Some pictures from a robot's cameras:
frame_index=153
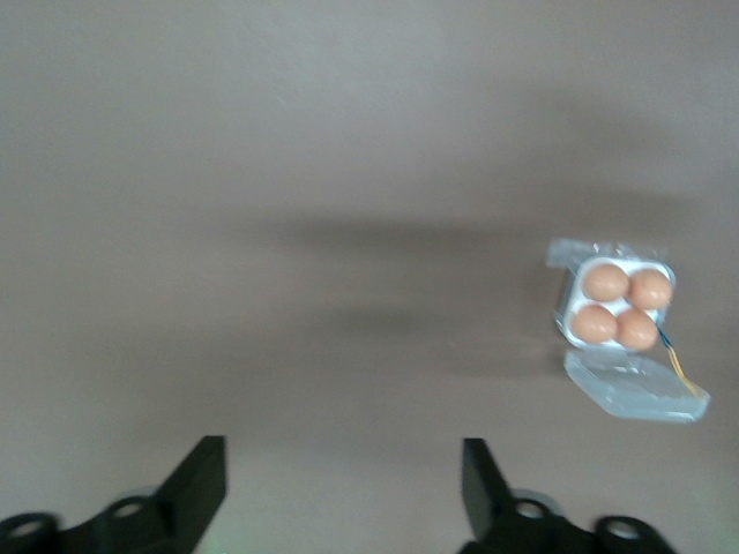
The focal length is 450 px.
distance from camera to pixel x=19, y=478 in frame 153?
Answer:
54.1 cm.
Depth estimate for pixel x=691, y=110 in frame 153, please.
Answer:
43.6 cm.
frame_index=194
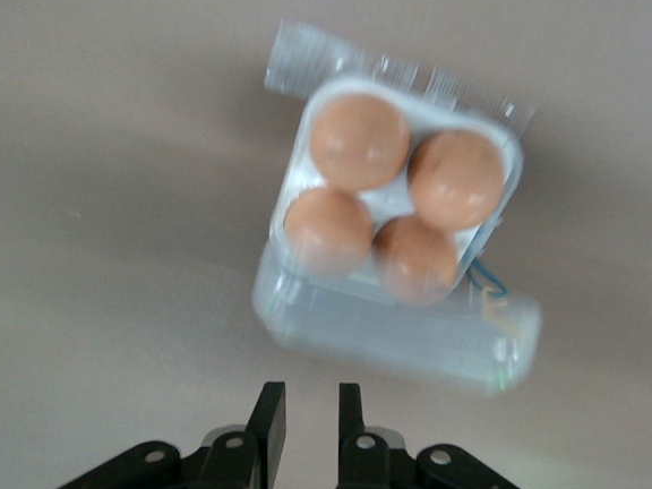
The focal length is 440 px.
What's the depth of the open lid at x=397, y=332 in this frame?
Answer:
24.8 cm.
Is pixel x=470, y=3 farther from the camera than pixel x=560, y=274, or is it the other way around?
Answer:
Pixel x=560, y=274.
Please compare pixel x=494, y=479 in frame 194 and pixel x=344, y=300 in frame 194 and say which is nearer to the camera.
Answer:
Pixel x=494, y=479 in frame 194.
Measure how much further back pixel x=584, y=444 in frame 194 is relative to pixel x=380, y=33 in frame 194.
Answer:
15.5 cm.
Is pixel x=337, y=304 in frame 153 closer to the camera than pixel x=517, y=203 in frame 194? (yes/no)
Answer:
No.
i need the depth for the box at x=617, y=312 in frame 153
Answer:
46.4 cm.
